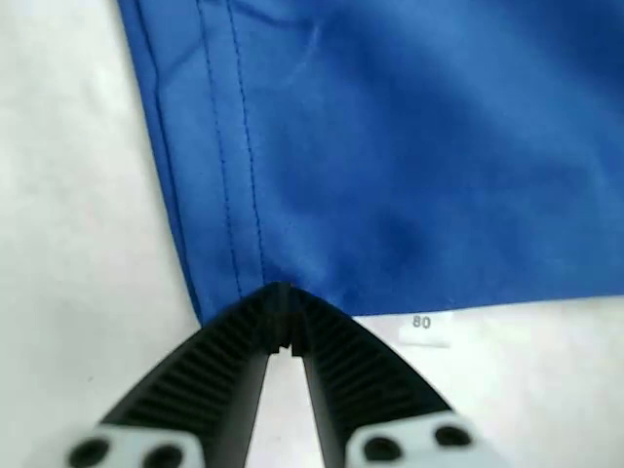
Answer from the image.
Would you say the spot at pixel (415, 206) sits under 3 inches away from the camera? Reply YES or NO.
NO
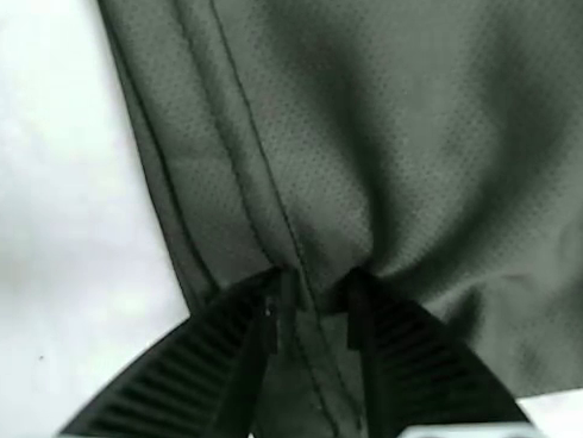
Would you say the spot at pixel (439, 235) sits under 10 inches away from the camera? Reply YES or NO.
YES
